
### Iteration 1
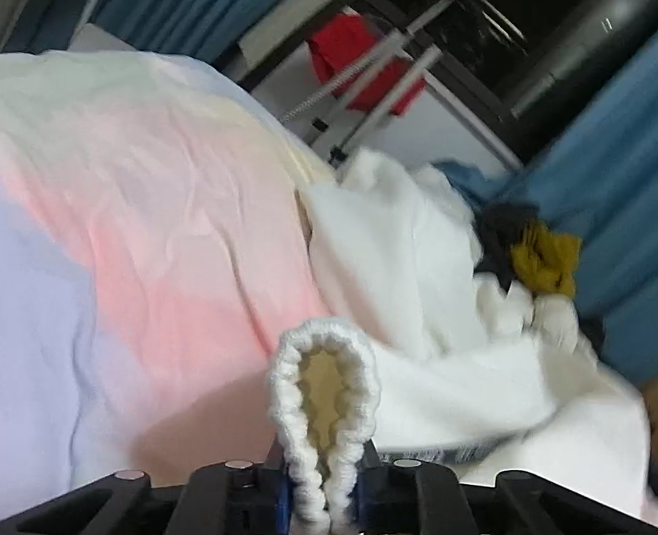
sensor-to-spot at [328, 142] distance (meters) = 1.65
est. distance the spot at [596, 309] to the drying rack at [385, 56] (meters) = 1.21
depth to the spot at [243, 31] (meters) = 1.57

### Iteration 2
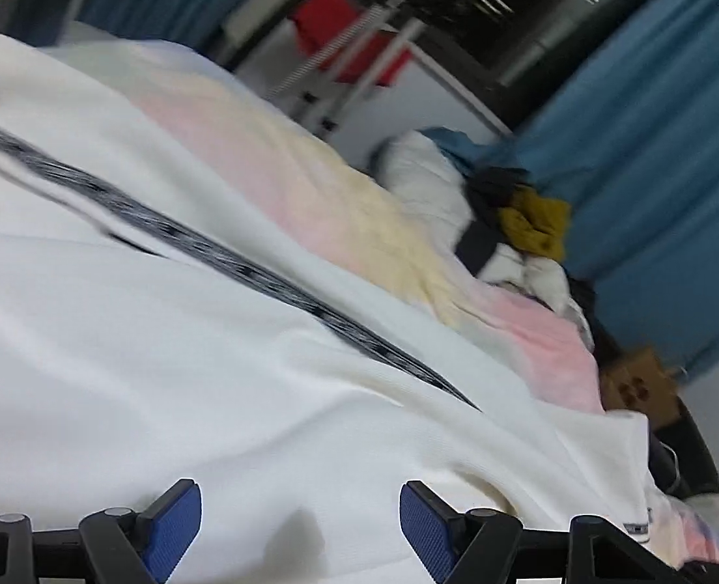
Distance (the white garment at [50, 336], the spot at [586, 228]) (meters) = 1.85
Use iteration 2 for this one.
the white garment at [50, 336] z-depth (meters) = 0.17
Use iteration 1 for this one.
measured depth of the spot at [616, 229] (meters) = 1.62
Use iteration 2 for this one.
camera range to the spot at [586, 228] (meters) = 1.71
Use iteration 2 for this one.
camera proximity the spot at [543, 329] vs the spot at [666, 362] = spot at [543, 329]
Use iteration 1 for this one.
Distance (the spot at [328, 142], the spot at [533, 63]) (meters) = 0.89
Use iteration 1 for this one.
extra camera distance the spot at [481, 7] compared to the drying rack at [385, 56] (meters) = 0.27
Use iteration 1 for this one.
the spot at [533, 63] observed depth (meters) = 1.73
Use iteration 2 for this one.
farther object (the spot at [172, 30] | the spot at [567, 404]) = spot at [172, 30]
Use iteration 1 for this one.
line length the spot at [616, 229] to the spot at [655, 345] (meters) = 0.55
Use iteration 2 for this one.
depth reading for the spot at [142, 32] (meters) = 1.52
